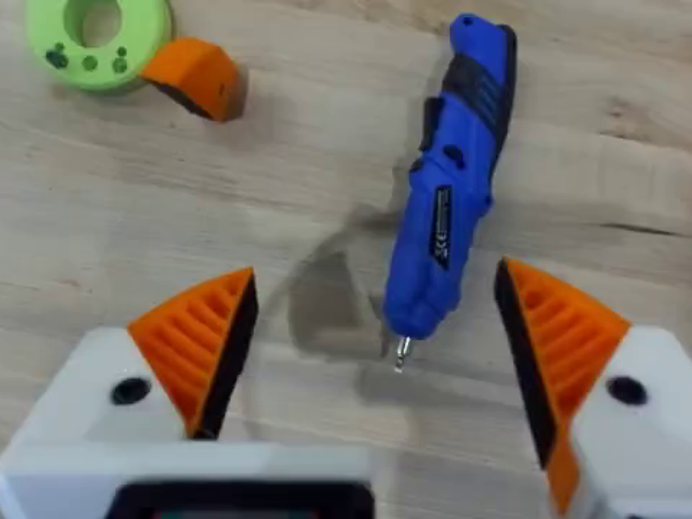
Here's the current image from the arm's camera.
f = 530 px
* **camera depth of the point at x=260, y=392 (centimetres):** 36.7
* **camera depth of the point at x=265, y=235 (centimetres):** 36.2
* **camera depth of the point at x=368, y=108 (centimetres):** 35.6
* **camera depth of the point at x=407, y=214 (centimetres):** 32.7
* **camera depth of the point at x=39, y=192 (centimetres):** 36.6
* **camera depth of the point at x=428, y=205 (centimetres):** 31.6
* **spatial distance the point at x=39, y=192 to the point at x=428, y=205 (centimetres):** 26.4
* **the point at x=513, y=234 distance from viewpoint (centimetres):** 35.6
